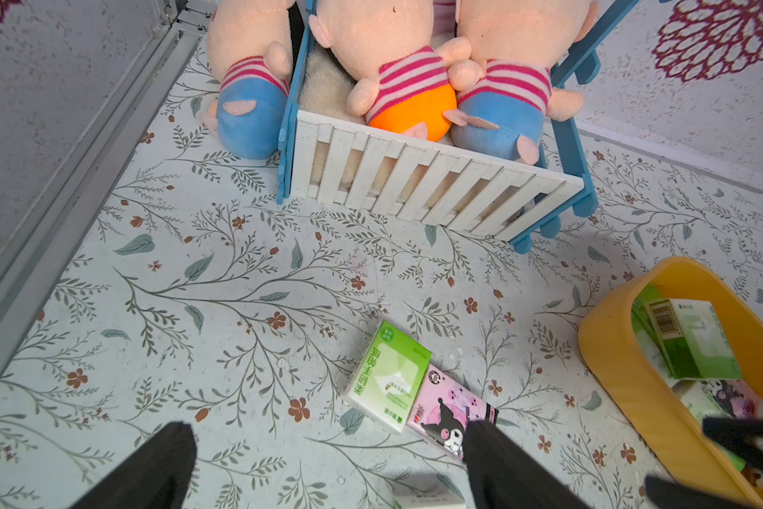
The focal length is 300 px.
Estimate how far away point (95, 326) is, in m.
0.26
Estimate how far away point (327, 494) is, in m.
0.24
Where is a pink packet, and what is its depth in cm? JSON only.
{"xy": [448, 406], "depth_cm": 25.6}
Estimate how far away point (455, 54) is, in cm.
28.9
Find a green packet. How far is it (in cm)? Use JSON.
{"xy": [389, 374], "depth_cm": 25.7}
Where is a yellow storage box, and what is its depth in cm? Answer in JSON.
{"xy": [666, 424], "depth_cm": 26.5}
